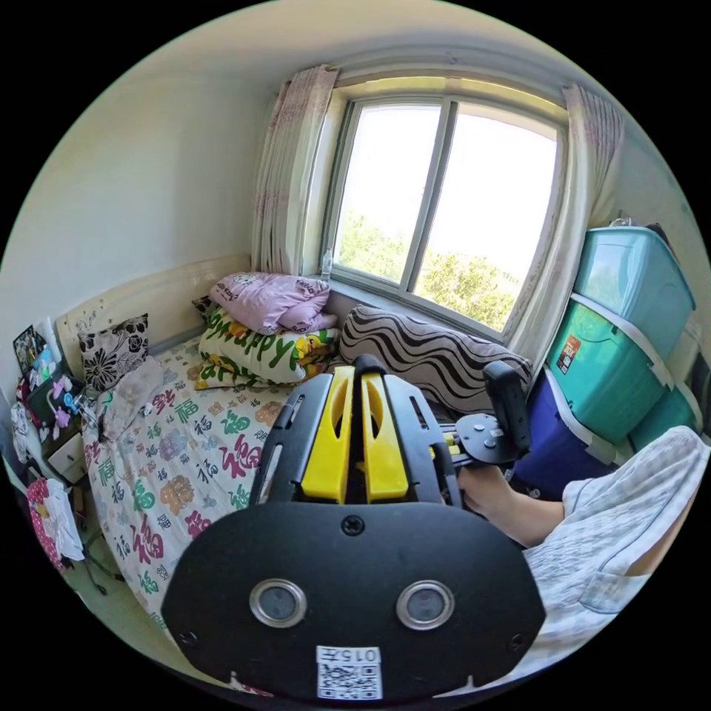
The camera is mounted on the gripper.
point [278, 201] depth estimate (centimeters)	97.5
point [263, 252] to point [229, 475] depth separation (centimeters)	59.3
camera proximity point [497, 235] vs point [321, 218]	point [497, 235]
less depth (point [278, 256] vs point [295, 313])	point [295, 313]
